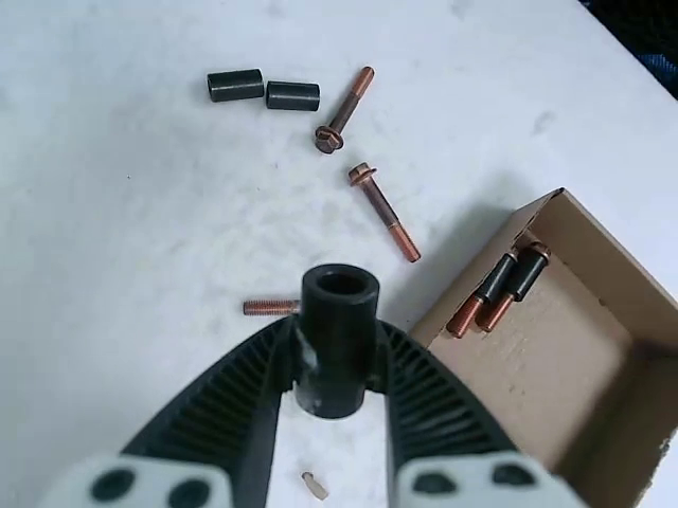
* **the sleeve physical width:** 2 centimeters
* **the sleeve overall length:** 4 centimeters
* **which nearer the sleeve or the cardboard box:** The sleeve
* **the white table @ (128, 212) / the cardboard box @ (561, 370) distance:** 30 centimeters
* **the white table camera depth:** 28 centimeters
